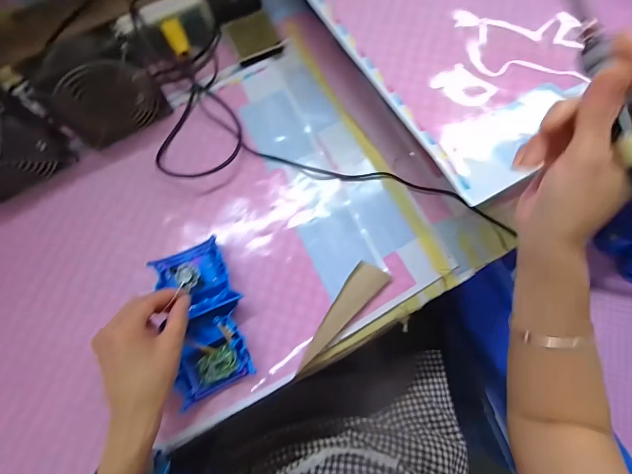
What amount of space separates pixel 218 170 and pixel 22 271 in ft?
0.87

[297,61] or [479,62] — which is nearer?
[479,62]

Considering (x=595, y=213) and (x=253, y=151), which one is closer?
(x=595, y=213)

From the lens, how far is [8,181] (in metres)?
0.43

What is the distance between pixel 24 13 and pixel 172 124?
29.1 cm

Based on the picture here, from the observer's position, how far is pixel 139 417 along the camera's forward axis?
0.919 ft

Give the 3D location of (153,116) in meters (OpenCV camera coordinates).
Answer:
(-0.223, -0.165, 0.465)

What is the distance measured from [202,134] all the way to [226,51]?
0.446ft

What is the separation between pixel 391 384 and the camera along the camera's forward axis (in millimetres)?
667

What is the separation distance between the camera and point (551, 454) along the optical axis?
280mm

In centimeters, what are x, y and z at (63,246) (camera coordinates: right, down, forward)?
(-31.7, 1.2, 42.4)

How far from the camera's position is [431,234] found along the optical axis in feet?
1.38

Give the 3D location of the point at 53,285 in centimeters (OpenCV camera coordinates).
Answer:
(-31.6, 5.9, 40.7)

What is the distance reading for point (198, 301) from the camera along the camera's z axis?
38.0 centimetres

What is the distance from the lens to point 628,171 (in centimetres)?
20.7

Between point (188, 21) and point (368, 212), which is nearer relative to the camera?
point (368, 212)

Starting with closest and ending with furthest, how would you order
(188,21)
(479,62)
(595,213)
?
(595,213) < (479,62) < (188,21)

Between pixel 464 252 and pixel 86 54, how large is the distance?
48.4 centimetres

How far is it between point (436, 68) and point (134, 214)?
0.41 m

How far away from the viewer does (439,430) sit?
1.740 ft

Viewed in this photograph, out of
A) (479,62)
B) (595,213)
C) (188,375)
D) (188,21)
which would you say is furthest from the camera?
(188,21)

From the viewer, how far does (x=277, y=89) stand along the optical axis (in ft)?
1.57

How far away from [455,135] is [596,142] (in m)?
0.17
